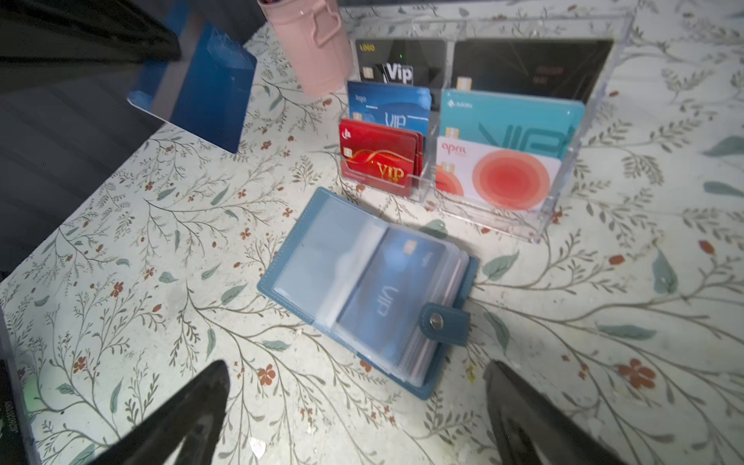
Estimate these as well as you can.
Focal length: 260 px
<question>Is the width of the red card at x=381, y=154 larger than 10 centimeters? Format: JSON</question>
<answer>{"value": false}</answer>
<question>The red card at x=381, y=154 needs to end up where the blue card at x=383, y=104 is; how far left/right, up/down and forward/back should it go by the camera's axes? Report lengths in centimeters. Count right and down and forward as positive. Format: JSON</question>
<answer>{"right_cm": 0.2, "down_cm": -4.0, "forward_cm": -1.1}</answer>
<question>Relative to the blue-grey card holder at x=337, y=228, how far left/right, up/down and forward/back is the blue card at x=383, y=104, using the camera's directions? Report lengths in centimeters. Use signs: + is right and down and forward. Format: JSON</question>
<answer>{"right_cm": 4.2, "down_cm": -10.8, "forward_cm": 0.8}</answer>
